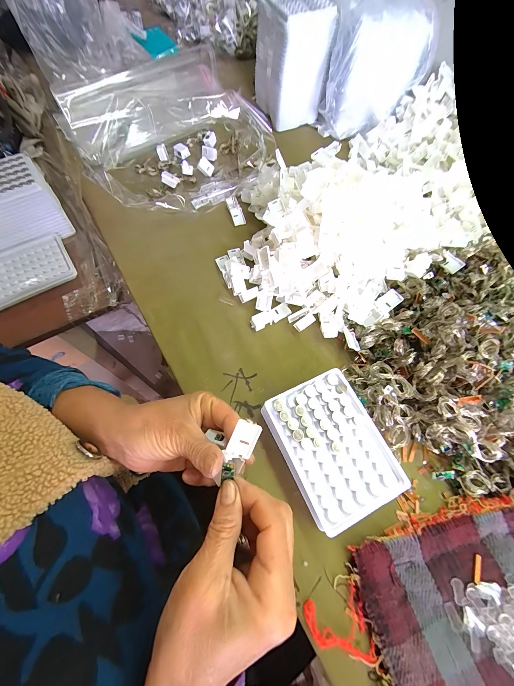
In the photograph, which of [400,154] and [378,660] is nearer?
[378,660]

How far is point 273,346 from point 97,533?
0.808 ft

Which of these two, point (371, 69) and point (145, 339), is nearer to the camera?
point (371, 69)

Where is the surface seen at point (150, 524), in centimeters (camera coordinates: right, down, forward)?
(-12.3, 20.8, 30.9)

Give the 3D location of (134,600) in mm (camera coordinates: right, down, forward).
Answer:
(-97, 203, 214)

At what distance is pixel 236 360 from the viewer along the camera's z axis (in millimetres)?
330

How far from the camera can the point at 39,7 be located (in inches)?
18.95

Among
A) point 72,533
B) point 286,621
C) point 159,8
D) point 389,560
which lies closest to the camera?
point 286,621

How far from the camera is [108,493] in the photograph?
270 millimetres

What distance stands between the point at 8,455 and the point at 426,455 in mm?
381

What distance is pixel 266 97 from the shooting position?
532 mm

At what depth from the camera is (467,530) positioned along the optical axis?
257mm

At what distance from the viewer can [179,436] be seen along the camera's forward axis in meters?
0.217

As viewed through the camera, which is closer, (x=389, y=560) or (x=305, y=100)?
(x=389, y=560)

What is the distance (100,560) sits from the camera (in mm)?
214

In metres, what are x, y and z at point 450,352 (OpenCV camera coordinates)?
(0.207, 0.010, 0.284)

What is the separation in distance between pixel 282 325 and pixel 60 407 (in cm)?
25.4

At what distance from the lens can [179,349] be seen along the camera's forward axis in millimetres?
335

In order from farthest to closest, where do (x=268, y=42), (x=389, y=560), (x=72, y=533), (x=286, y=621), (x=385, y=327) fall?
1. (x=268, y=42)
2. (x=385, y=327)
3. (x=389, y=560)
4. (x=72, y=533)
5. (x=286, y=621)

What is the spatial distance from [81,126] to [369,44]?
0.515m

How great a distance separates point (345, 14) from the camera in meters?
0.398

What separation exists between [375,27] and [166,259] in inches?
18.95

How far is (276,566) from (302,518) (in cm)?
12.3
